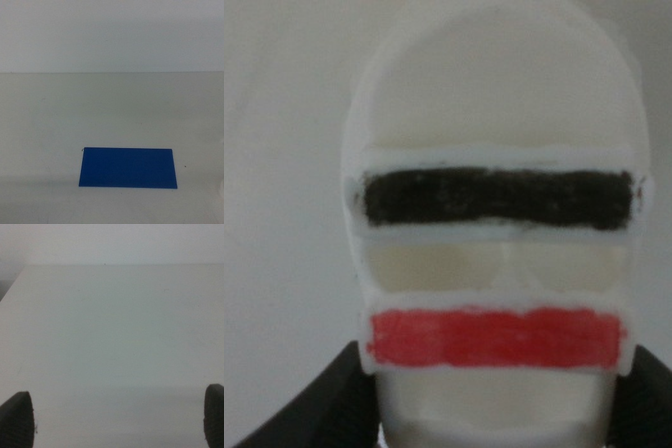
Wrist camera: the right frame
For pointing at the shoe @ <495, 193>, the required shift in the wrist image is up.
